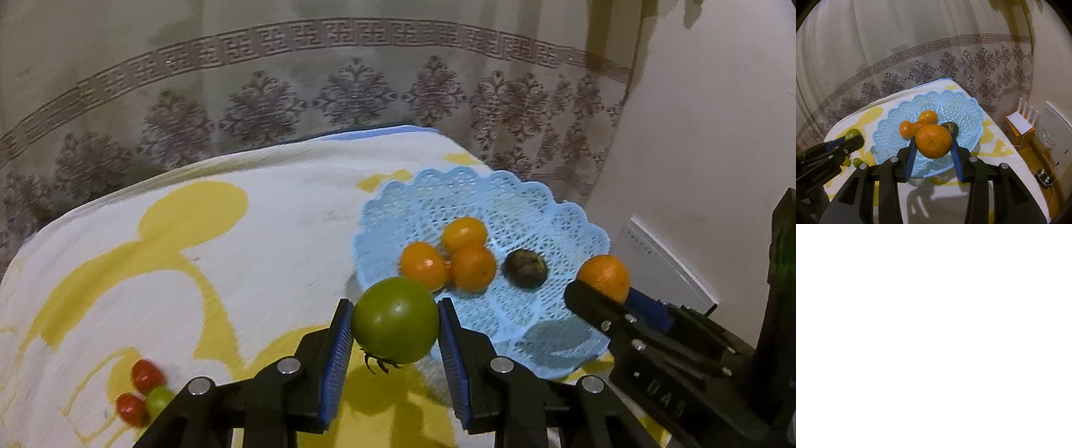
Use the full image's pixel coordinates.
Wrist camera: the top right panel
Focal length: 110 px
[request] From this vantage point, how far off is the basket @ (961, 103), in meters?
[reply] Around 0.226 meters
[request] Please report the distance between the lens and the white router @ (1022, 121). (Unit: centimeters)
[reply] Around 63.3 centimeters
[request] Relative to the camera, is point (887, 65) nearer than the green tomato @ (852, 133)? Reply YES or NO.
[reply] NO
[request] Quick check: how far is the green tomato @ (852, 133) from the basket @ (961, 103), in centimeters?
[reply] Around 21.9 centimeters
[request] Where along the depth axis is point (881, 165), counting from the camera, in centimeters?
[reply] Around 6.8 centimeters
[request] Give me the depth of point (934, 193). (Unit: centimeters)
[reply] Around 12.5 centimeters
